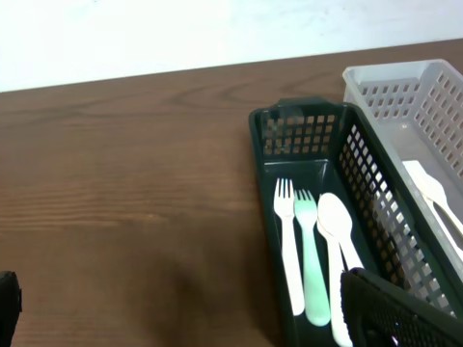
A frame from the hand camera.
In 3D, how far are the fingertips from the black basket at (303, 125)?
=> 13 in
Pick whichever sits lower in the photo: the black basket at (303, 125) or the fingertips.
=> the fingertips
